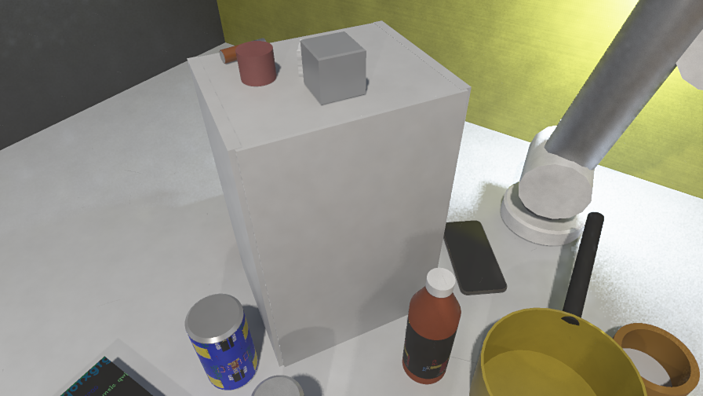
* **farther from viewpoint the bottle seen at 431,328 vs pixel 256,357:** Pixel 256,357.
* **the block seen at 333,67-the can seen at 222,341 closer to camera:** The block.
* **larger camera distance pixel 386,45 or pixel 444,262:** Pixel 444,262.
